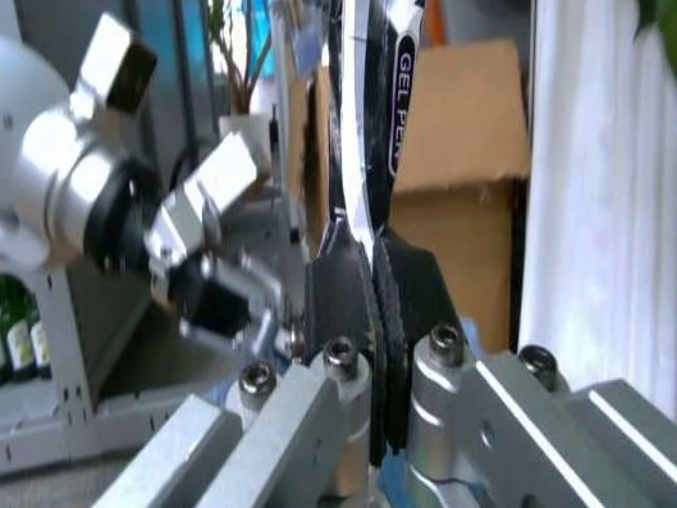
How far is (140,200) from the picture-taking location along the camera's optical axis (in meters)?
0.265

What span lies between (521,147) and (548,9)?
0.513 feet

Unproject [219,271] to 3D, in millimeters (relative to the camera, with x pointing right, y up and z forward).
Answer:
(-74, -8, 251)

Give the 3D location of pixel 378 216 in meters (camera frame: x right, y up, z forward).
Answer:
(0.013, 0.009, 0.139)

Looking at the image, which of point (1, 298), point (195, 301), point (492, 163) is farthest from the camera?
point (1, 298)

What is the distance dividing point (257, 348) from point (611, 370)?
0.508 m

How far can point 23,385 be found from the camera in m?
0.858

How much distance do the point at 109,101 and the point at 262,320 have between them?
15.1 cm

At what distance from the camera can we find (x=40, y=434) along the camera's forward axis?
30.42 inches

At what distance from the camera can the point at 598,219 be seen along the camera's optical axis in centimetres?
54.9

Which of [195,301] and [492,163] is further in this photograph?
[492,163]

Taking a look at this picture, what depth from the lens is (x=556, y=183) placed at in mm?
585

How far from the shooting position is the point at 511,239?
2.557ft

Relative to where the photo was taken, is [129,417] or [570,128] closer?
[570,128]

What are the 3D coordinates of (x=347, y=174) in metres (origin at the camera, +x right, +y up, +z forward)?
(0.003, 0.020, 0.138)

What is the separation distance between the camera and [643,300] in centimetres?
52.1

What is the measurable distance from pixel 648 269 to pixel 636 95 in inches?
6.13

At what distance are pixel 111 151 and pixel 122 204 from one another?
3.0 centimetres

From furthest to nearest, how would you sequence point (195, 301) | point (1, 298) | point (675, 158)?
point (1, 298) → point (675, 158) → point (195, 301)

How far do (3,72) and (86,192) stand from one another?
0.078m

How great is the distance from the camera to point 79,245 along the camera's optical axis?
26.8 cm

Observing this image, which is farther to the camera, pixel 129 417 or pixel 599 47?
pixel 129 417

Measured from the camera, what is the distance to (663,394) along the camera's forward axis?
1.755ft
